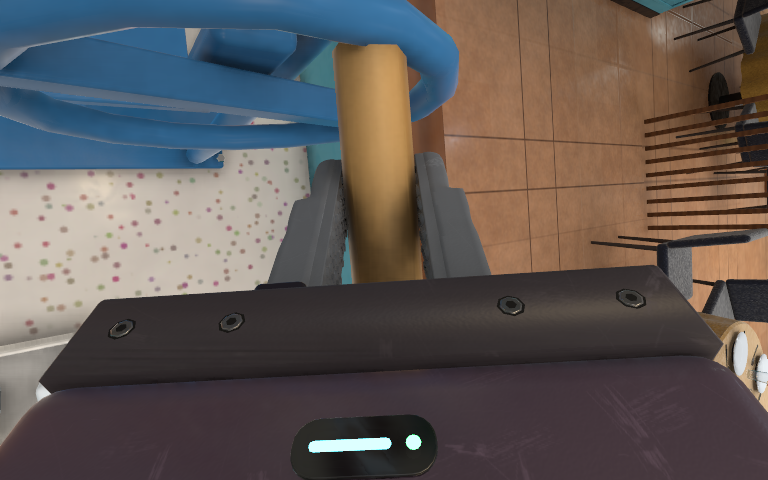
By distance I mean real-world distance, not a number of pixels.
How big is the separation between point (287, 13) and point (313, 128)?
185 mm

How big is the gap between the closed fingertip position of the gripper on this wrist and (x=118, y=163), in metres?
0.541

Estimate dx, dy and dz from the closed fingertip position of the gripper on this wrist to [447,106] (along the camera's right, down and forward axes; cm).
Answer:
(32.8, -66.3, 191.3)

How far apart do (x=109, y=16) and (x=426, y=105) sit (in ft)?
0.490

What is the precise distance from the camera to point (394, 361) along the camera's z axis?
0.064 m

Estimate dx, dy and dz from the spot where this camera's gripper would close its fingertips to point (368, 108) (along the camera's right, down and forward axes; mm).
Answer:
(-4, -18, -30)

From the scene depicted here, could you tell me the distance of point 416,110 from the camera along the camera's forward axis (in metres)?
0.230

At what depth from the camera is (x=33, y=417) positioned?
60 millimetres

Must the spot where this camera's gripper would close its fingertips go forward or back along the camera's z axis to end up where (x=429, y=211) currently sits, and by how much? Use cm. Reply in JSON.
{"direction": "back", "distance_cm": 4.0}

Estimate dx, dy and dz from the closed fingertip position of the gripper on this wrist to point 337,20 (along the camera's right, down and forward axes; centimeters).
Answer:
(-1.2, -3.9, -4.5)

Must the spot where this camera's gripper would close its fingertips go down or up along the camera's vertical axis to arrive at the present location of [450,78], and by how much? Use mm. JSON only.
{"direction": "up", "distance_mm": 46}

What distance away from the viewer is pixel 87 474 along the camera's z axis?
5.3 centimetres

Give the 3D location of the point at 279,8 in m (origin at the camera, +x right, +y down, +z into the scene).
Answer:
(-0.028, -0.062, 0.107)

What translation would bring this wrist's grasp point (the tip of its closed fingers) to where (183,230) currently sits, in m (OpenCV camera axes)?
(-0.304, 0.010, 0.452)

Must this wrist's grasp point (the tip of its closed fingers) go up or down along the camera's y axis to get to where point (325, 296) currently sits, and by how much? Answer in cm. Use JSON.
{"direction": "down", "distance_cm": 3.6}

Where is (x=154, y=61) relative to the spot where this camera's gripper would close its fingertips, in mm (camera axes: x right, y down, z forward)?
(-94, -49, 5)

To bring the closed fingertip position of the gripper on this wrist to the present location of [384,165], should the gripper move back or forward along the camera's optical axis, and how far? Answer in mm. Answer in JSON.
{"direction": "back", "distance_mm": 29}

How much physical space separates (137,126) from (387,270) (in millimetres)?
204

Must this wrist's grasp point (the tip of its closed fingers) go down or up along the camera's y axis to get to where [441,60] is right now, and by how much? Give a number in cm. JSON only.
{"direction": "up", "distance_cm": 4.5}

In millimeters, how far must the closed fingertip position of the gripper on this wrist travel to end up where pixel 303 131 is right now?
153
